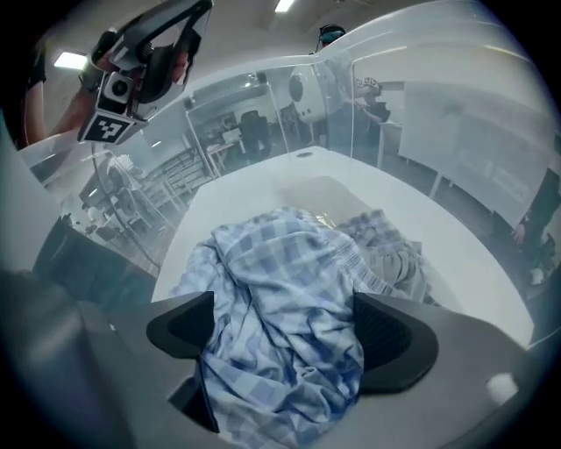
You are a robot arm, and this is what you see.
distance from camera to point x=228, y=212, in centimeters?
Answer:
33.6cm
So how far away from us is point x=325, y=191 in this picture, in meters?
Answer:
0.303m
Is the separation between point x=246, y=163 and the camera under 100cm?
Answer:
Yes
